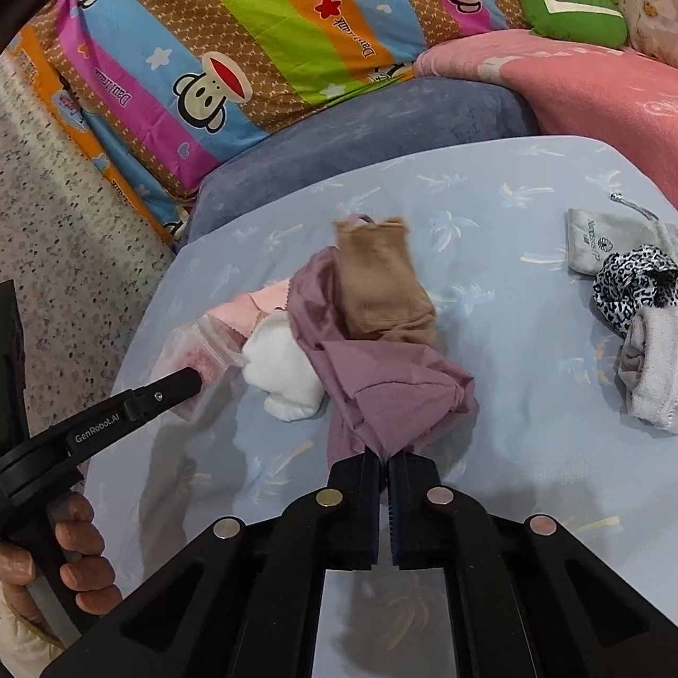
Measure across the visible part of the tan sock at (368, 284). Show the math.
Physical span ≈ 3.3 cm
Endpoints: (339, 288), (417, 279)
Span in the image = √((417 − 339)² + (288 − 279)²) = 79 px
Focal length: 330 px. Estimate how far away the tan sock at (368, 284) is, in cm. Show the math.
Distance = focal length × physical span ÷ span in the image = 330 × 3.3 ÷ 79 = 13.8 cm
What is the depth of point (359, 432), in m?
0.11
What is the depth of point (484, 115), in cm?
46.9
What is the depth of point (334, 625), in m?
0.13
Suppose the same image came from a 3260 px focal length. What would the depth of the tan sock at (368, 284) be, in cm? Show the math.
Distance = focal length × physical span ÷ span in the image = 3260 × 3.3 ÷ 79 = 136.2 cm
